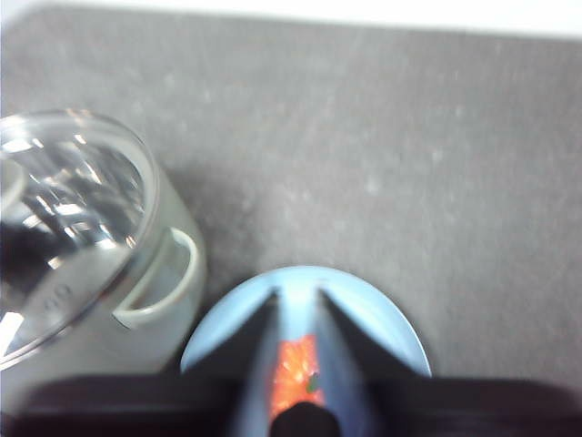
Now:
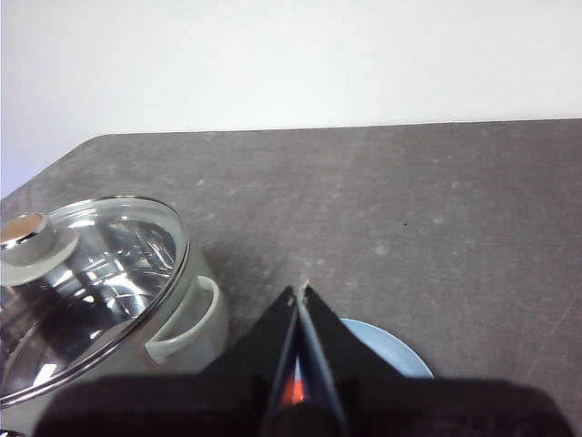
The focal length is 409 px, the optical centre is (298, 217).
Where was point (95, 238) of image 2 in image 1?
[44, 162]
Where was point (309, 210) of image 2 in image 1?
[295, 129]
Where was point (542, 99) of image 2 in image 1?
[569, 13]
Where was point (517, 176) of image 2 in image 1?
[529, 107]
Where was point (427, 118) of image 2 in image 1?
[437, 20]
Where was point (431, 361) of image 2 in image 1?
[416, 319]
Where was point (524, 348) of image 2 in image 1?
[510, 310]
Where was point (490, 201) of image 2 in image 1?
[496, 136]
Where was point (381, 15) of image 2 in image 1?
out of view
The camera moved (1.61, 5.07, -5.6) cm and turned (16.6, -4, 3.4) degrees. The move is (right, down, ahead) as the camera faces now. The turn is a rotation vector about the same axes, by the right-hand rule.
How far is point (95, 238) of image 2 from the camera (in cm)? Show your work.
In image 1: (44, 162)
Lens distortion: small
With the camera's turn undone = (44, 162) rotated by (-16.6, 4, -3.4) degrees = (81, 295)
Parallax in y = 295 - 238 = 57 px
Pixels from centre = 295 - 217 = 78 px
Depth = (focal length * move down - pixels from centre * move ahead) / parallax = (409 * 5.07 - 78 * (-5.6)) / 57 = (2073.63 - (-436.8)) / 57 = 2510.43 / 57 = 44.0 cm
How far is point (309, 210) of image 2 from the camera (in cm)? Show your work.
In image 1: (295, 129)
Lens distortion: small
With the camera's turn undone = (295, 129) rotated by (-16.6, 4, -3.4) degrees = (322, 248)
Parallax in y = 248 - 210 = 38 px
Pixels from centre = 248 - 217 = 31 px
Depth = (focal length * move down - pixels from centre * move ahead) / parallax = (409 * 5.07 - 31 * (-5.6)) / 38 = (2073.63 - (-173.6)) / 38 = 2247.23 / 38 = 59.1 cm
